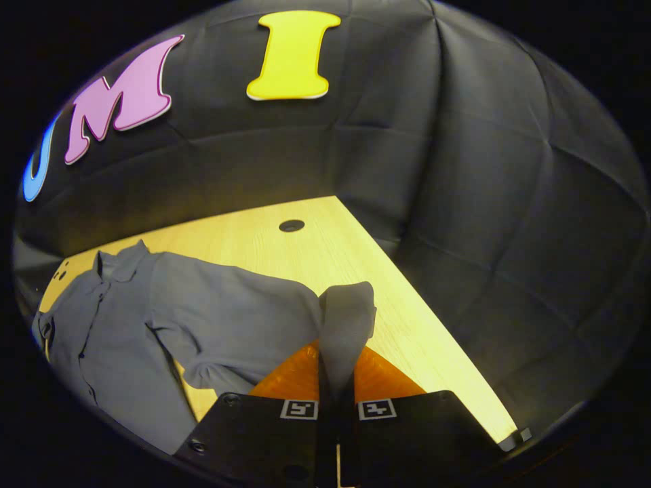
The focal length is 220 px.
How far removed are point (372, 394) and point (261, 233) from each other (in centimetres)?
40.0

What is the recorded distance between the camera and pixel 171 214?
464 millimetres

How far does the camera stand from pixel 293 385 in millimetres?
80

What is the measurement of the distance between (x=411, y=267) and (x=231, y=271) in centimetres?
45.1

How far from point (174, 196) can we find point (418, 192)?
60.6 centimetres

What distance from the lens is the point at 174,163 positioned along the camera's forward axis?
0.36m

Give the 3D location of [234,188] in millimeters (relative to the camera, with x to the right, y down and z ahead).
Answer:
(-217, -150, 474)

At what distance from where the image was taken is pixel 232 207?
0.51 meters

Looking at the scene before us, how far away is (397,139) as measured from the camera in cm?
44.6

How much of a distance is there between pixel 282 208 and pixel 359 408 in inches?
20.14

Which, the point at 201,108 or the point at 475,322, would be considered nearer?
the point at 201,108

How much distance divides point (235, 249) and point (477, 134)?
0.55 m

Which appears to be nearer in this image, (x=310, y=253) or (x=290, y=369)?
(x=290, y=369)

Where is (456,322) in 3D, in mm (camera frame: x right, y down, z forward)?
(334, 226, 450)

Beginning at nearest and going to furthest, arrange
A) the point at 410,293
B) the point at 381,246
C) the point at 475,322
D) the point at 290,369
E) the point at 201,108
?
1. the point at 290,369
2. the point at 410,293
3. the point at 201,108
4. the point at 475,322
5. the point at 381,246

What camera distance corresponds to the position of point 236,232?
441mm

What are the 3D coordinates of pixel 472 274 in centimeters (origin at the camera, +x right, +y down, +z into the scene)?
(33.6, 7.6, 41.2)

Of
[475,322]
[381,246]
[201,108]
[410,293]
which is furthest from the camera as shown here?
[381,246]

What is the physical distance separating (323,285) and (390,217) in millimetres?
360

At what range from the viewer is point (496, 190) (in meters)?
0.33

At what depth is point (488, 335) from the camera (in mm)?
377

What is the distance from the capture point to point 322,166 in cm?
49.3

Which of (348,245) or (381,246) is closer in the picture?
(348,245)
